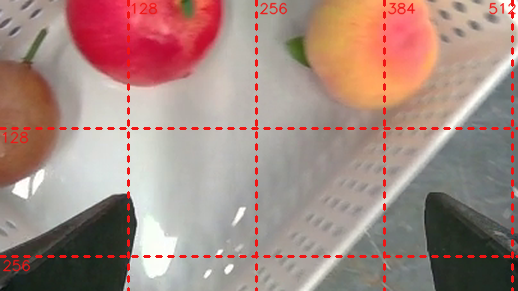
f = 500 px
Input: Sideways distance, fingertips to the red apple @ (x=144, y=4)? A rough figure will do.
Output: 62 millimetres to the left.
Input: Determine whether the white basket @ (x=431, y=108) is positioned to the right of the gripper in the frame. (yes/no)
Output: Yes.
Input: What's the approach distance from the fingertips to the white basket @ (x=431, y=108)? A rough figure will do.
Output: 126 millimetres.
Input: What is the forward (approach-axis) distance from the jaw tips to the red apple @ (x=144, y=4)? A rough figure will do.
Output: 117 millimetres.
